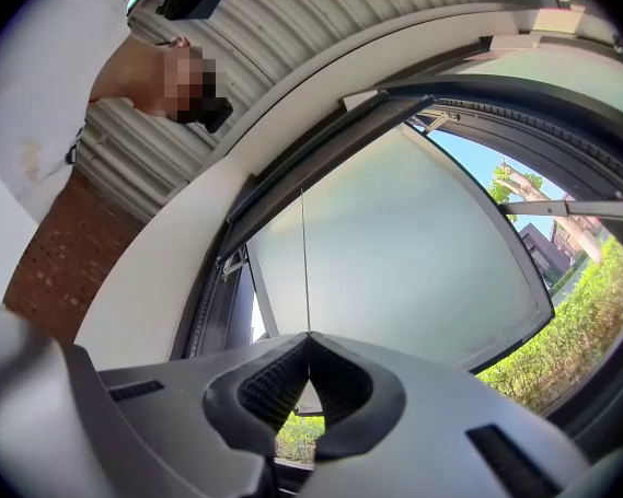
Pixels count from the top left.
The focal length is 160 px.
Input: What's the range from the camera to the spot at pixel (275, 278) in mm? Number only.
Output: 627
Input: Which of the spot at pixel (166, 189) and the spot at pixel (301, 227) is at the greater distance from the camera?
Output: spot at pixel (166, 189)
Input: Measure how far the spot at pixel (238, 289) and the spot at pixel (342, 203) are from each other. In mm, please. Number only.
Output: 494
